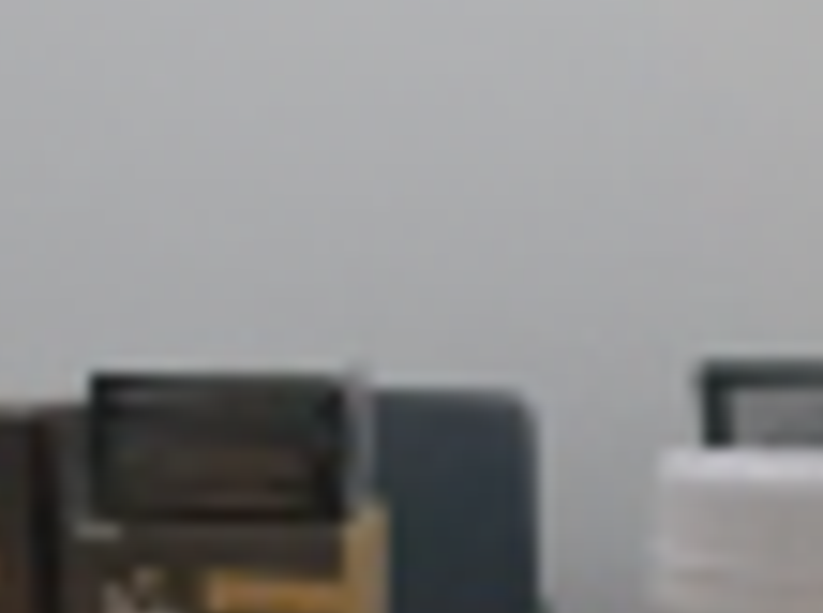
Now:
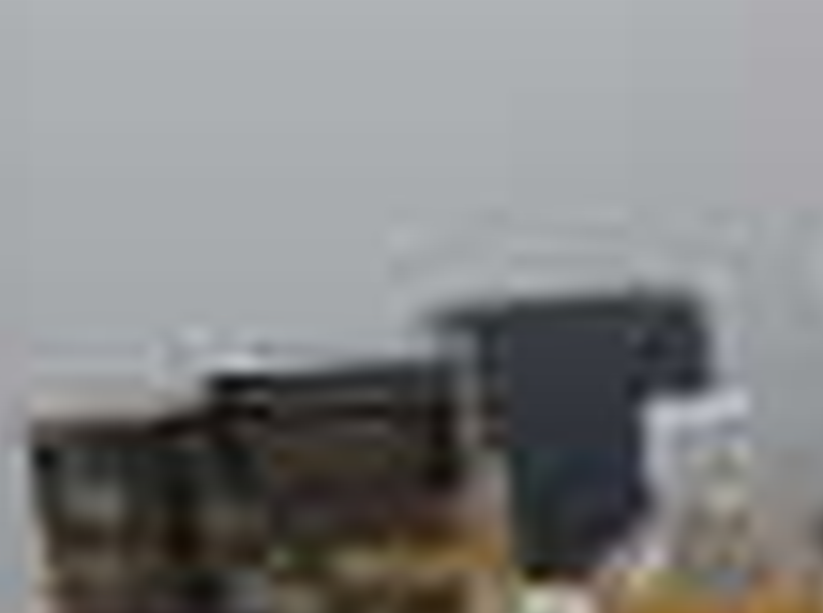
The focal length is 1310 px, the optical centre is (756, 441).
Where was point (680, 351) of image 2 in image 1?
[511, 453]
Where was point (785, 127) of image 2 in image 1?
[630, 243]
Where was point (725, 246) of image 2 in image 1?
[558, 358]
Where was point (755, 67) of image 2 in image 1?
[607, 180]
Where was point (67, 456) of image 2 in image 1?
out of view
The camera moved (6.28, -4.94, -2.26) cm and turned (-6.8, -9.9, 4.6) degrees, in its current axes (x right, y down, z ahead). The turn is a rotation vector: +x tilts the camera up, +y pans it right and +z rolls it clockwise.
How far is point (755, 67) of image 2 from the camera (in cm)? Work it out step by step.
Same point in image 1: (607, 180)
Lens distortion: too large to triangulate
Estimated depth: about 178.5 cm
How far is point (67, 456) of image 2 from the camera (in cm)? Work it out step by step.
Same point in image 1: out of view, so can't triangulate
Estimated depth: about 65.9 cm
